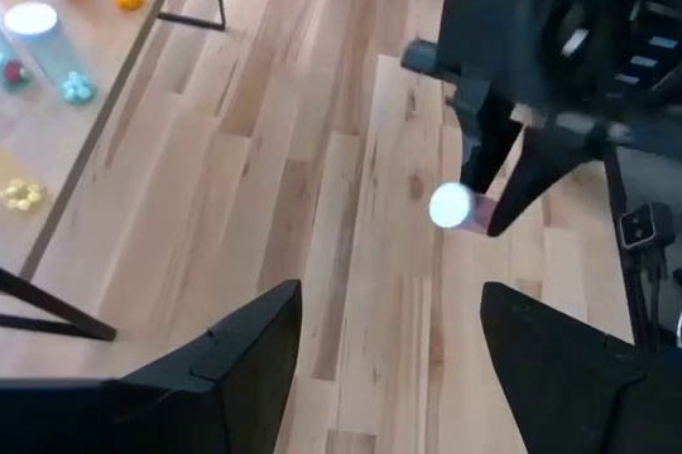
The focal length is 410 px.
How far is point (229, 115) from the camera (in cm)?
47.9
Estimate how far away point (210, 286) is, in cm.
39.8
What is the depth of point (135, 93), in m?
0.470
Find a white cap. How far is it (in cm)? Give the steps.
Position in the image: (454, 197)
Edges: (452, 183), (452, 227)
Apparent size = 227 - 183 = 44 px
Physical size ≈ 2.8 cm
Distance = focal length × physical size / apparent size = 410 × 2.8 / 44 = 26.1 cm
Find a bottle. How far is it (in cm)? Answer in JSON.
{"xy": [27, 24], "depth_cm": 23.5}
